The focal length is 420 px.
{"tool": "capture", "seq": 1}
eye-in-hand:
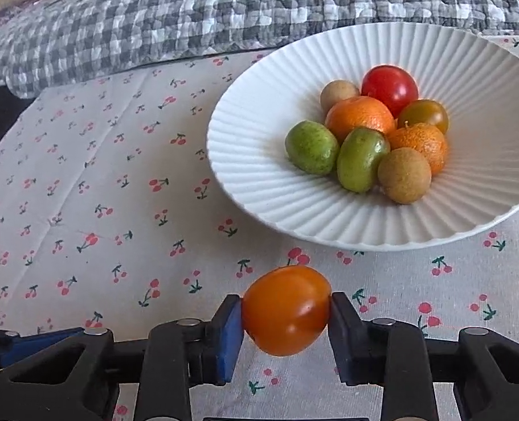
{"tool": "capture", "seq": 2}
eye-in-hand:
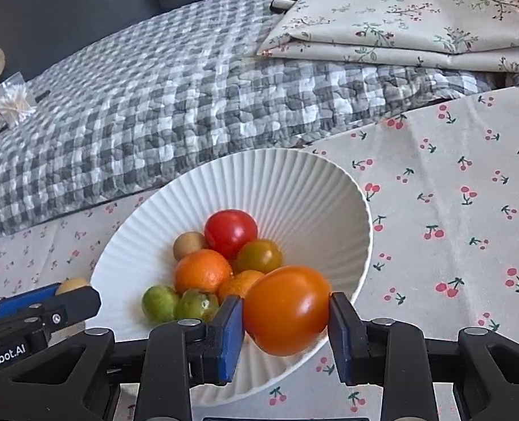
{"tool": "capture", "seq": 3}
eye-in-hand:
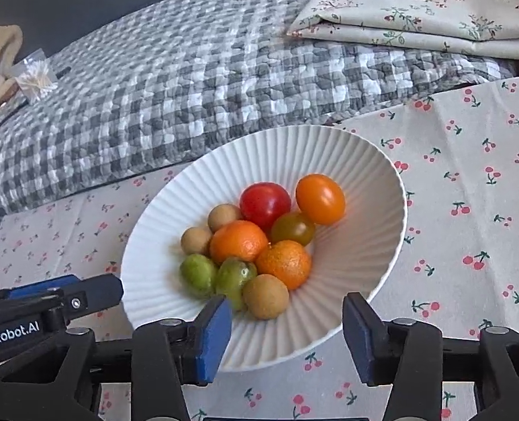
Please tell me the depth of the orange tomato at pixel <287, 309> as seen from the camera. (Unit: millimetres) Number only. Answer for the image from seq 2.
128
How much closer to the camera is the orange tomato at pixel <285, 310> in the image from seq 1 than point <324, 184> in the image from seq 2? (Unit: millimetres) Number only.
172
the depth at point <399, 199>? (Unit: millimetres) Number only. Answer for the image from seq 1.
205
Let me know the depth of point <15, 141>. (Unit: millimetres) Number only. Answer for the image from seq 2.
563
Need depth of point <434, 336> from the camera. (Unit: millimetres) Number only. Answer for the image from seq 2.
226
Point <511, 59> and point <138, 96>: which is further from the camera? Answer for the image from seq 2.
point <138, 96>
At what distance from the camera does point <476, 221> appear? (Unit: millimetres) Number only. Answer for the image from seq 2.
264
